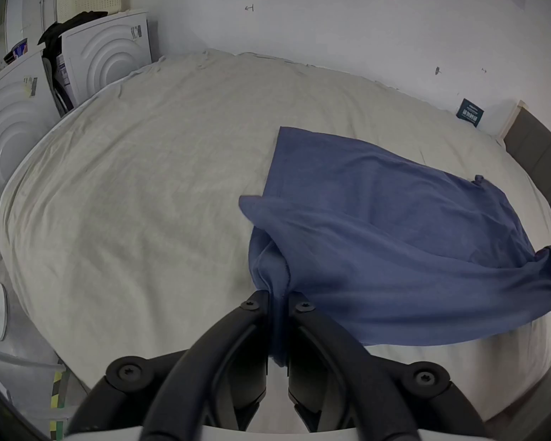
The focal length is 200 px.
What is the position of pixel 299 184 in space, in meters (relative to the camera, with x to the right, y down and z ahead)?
(0.029, -0.043, 0.240)

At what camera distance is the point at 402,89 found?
73.8cm

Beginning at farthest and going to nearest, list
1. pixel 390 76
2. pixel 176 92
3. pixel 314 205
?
pixel 390 76, pixel 176 92, pixel 314 205

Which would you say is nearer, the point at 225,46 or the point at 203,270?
the point at 203,270

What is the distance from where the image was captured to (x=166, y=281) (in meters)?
0.179

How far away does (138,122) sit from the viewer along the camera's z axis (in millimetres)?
325

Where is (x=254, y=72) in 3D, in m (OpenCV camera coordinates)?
(-0.072, -0.481, 0.540)

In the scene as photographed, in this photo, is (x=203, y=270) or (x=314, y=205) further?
(x=314, y=205)

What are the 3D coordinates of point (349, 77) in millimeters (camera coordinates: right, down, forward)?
(300, -576, 647)

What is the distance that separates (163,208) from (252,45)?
1034 mm

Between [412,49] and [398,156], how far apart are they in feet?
2.773

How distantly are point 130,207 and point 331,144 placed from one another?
299 mm

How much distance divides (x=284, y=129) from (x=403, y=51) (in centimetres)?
89.6

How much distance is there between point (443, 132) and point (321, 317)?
27.67 inches

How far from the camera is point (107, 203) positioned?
0.713 feet

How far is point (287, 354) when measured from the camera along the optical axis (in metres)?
0.086

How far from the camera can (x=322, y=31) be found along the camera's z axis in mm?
637

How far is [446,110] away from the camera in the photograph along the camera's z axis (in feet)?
2.274

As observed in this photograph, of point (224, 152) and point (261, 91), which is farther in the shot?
point (261, 91)

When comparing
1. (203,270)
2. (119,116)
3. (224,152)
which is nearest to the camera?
(203,270)

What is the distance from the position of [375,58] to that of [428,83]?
313 mm

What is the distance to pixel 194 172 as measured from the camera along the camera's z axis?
0.853ft

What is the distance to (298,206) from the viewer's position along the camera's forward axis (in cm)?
21.0
